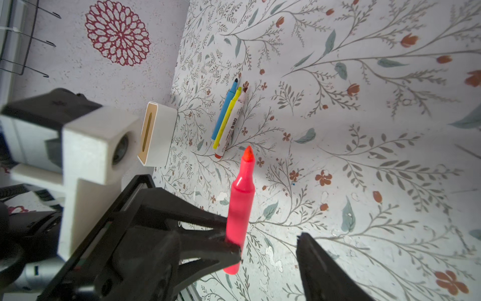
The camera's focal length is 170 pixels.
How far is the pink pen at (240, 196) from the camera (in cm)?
11.1
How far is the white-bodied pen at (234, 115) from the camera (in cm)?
29.5
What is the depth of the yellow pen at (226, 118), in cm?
29.7
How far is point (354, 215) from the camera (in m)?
0.163
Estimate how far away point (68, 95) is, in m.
0.090
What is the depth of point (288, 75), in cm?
24.1
